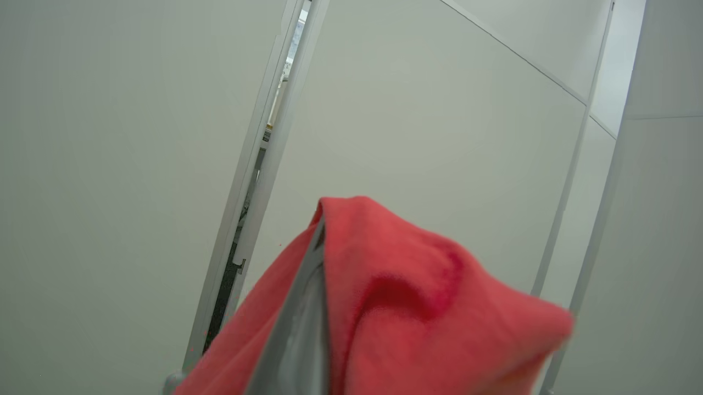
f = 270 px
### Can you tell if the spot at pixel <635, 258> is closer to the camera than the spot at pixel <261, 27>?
No.

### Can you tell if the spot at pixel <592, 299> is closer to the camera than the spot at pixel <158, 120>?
No.

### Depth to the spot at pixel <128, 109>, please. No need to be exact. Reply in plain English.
The distance from the camera to the spot at pixel <128, 109> is 448 mm.

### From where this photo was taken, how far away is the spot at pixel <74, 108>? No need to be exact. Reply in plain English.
The spot at pixel <74, 108> sits 415 mm from the camera.

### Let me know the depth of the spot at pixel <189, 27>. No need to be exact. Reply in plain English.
The spot at pixel <189, 27> is at a depth of 466 mm.

